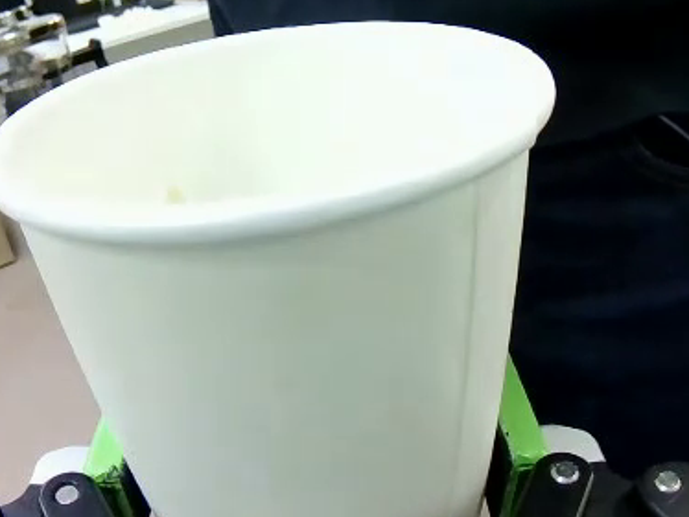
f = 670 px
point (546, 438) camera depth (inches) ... 4.4
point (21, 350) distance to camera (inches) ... 15.1
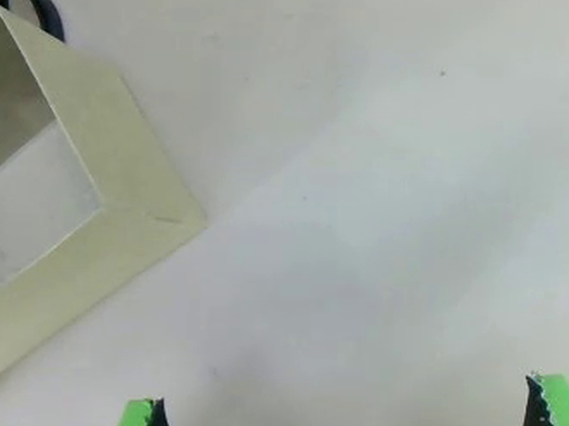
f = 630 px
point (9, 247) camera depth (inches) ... 10.8
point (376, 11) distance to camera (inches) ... 9.9
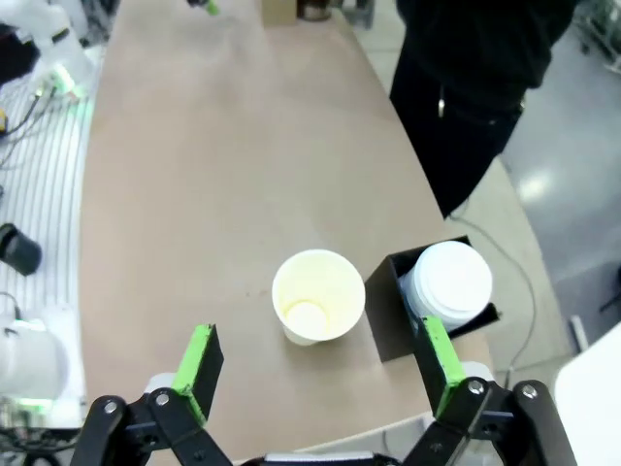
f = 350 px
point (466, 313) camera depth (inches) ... 13.3
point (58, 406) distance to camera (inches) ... 17.7
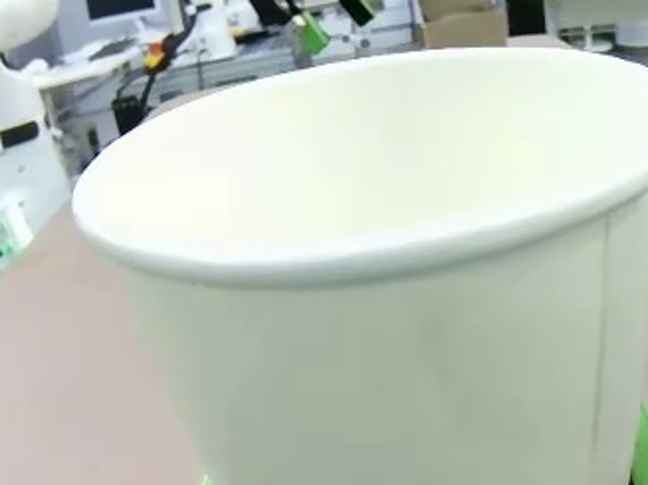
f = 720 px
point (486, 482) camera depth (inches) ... 3.1
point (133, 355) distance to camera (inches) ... 15.2
